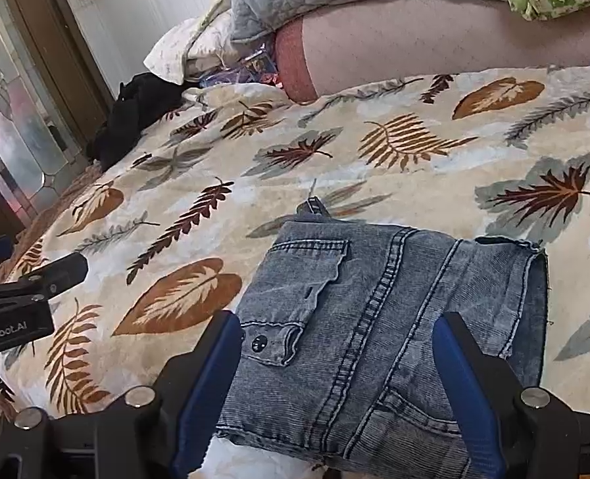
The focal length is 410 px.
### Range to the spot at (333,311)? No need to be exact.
Around 28 cm.

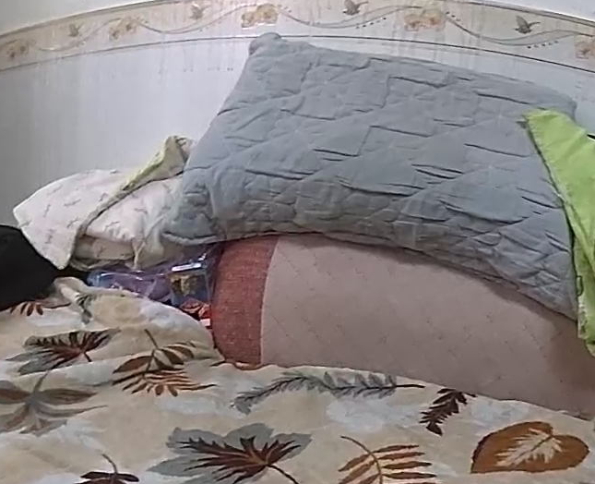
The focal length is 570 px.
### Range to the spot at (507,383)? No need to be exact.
Around 71 cm.

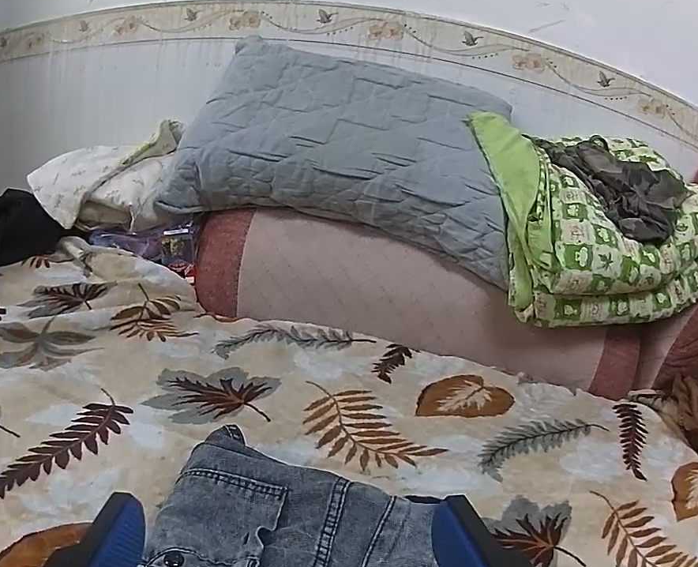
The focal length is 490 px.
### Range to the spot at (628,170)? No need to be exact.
Around 73 cm.

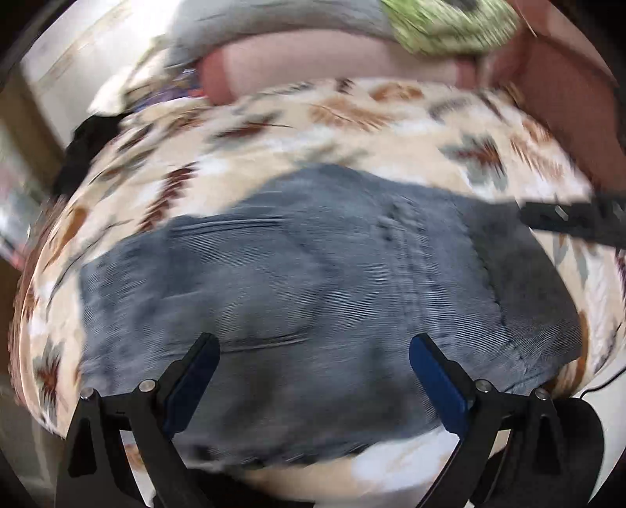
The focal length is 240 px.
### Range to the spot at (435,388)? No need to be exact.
Around 8 cm.

